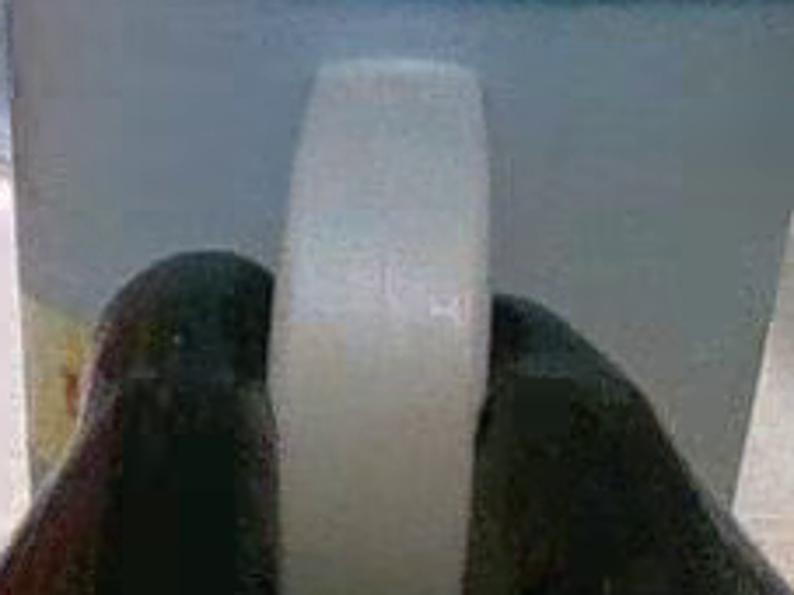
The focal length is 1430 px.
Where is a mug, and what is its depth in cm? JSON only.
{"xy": [438, 71], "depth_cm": 9.9}
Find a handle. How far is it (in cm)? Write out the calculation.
Pixel: (386, 246)
Edge pixels: (278, 428), (473, 428)
Apparent size = 473 - 278 = 195 px
Actual size ≈ 1.0 cm
Depth = focal length × actual size / apparent size = 1430 × 1.0 / 195 = 7.3 cm
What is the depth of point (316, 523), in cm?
7.5
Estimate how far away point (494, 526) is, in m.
0.070
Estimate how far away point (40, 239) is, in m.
0.138
